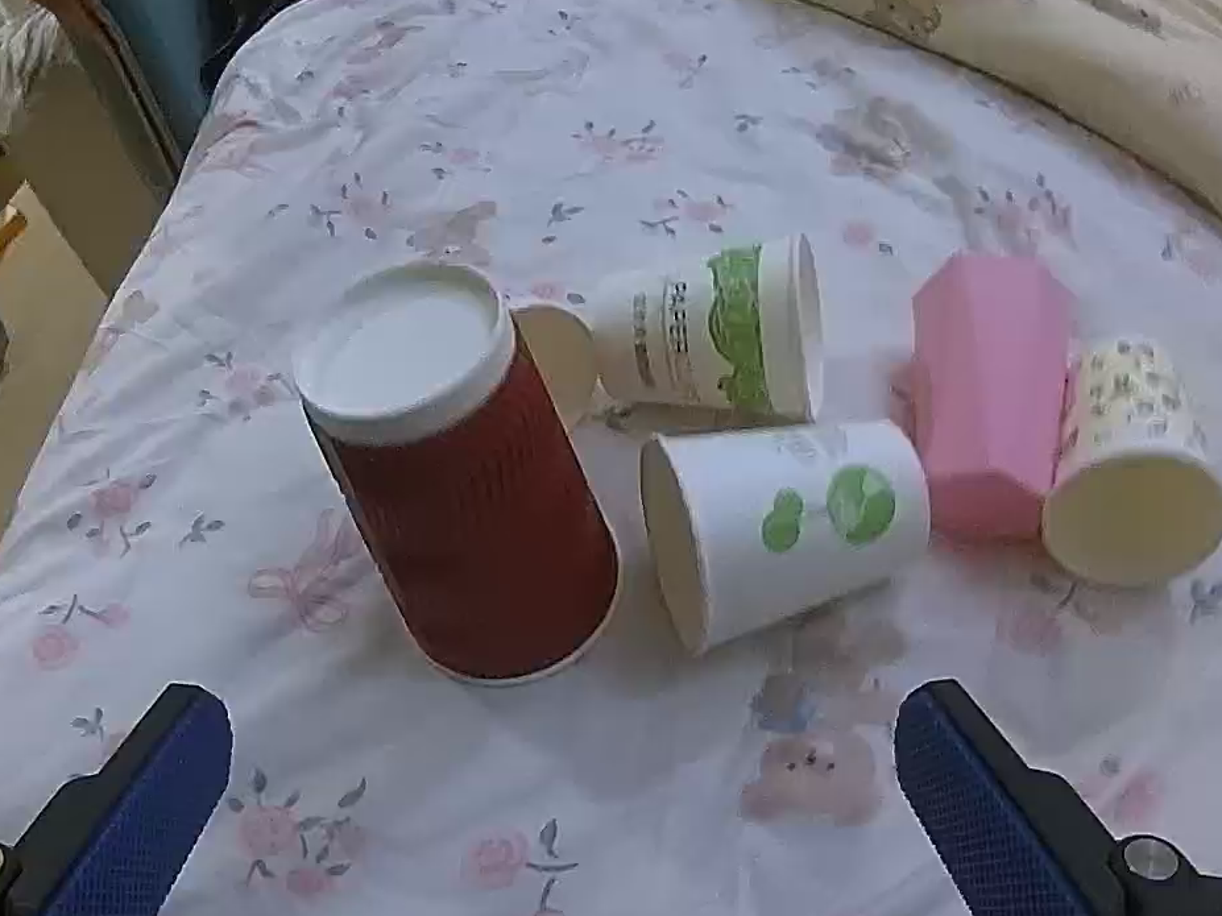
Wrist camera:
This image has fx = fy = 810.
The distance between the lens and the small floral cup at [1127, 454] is 8in.
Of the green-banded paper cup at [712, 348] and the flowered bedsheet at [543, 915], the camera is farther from the green-banded paper cup.
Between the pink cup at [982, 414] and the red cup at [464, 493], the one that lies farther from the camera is the pink cup.
